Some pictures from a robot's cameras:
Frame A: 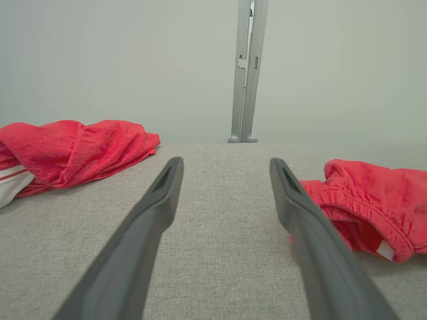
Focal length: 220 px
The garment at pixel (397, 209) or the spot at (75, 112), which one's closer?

That's the garment at pixel (397, 209).

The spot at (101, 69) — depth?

It's about 63.1 centimetres away.

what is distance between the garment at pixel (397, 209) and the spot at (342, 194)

Approximately 5.4 centimetres.

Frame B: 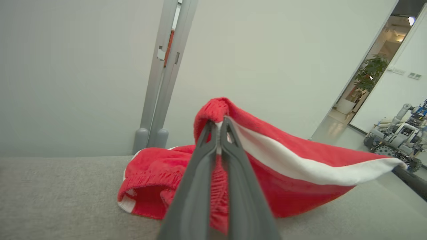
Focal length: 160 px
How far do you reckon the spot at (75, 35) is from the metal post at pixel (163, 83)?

22.6 centimetres

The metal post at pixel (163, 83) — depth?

Looks like 48.9 centimetres.

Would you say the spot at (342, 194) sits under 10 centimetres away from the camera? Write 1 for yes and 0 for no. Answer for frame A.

0

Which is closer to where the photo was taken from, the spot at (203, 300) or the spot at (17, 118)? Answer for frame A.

The nearer one is the spot at (203, 300).

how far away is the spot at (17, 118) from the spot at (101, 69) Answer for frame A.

About 33.4 centimetres.

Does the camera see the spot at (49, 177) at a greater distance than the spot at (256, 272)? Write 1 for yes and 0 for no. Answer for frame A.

1

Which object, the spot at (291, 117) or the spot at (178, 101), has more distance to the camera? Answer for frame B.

That would be the spot at (291, 117).

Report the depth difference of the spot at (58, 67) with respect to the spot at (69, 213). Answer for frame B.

The gap is 21.8 centimetres.

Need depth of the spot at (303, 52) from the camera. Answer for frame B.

Approximately 66.2 centimetres.

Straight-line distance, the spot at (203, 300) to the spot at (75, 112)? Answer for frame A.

It's about 71.7 centimetres.

